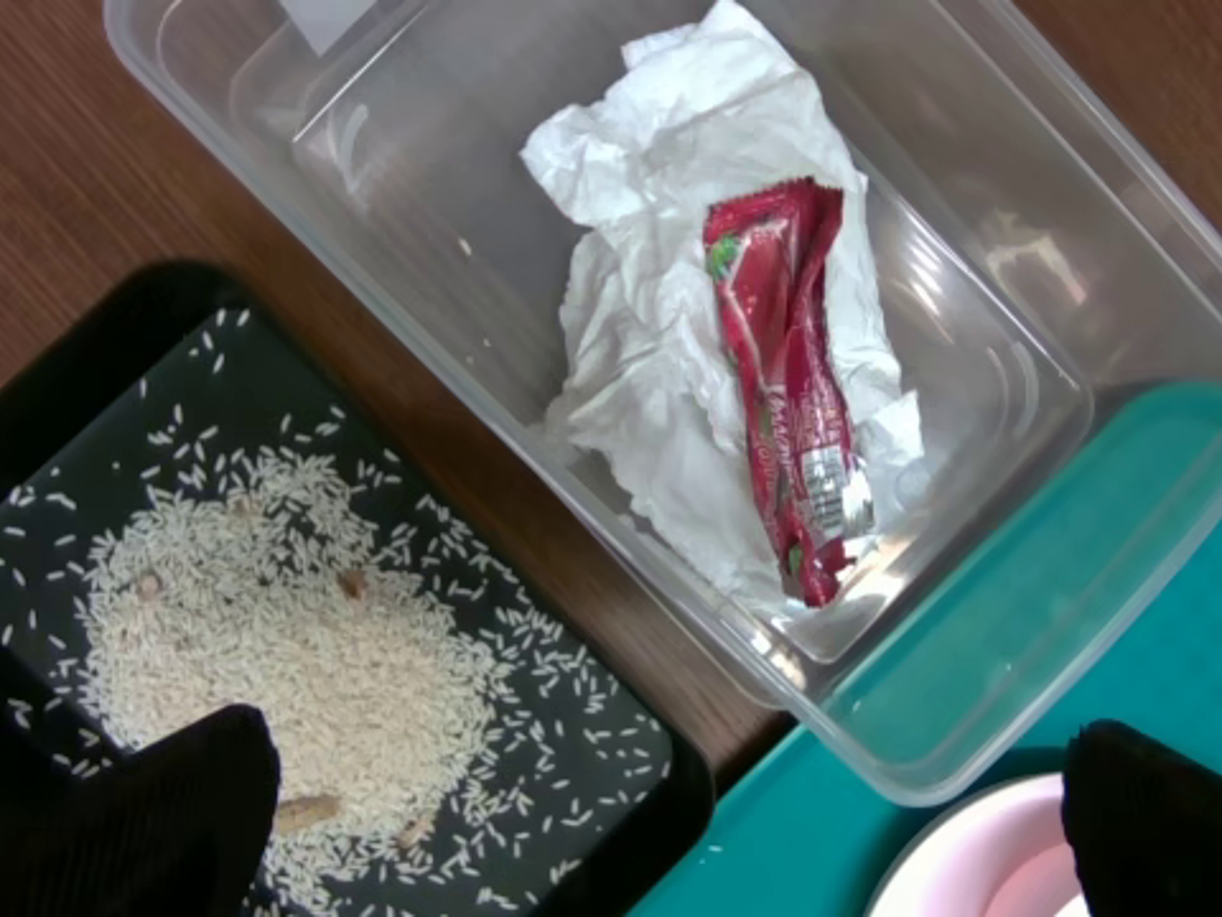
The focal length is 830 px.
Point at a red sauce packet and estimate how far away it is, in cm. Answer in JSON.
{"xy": [770, 227], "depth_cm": 27.3}
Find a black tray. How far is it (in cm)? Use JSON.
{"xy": [57, 487], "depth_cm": 29.8}
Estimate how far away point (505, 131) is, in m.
0.316
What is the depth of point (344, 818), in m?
0.310
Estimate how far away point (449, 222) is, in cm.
31.3
